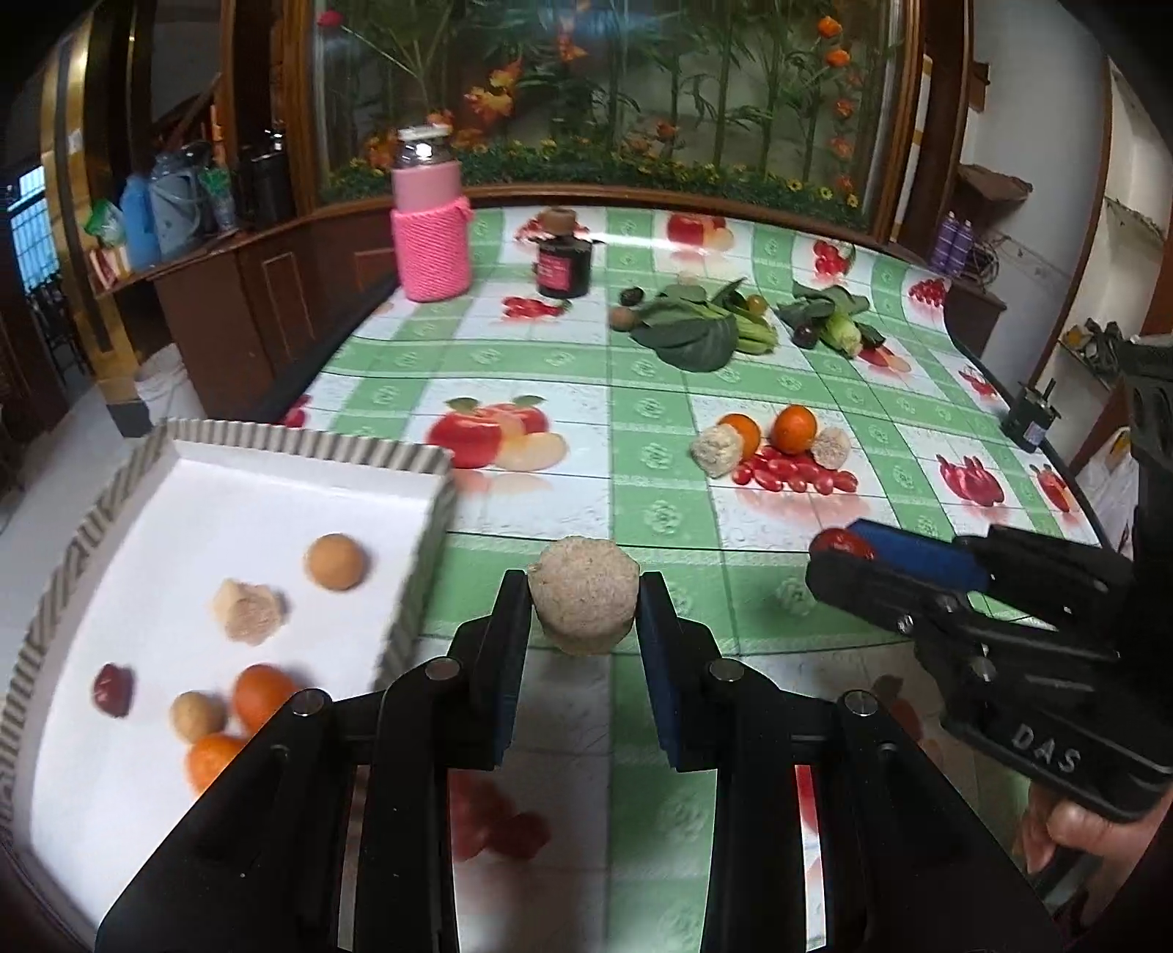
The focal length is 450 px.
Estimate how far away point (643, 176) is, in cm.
106.1
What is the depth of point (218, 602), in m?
0.14
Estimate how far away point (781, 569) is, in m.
0.22
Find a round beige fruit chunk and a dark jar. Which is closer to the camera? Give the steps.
Round beige fruit chunk: pixel (583, 602), depth ≈ 10.7 cm
Dark jar: pixel (562, 260), depth ≈ 41.0 cm
Depths: 10.7 < 41.0
Closer to the camera: round beige fruit chunk
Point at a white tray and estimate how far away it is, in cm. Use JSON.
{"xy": [307, 446], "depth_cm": 21.5}
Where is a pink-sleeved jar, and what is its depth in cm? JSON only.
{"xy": [430, 221], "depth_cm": 36.3}
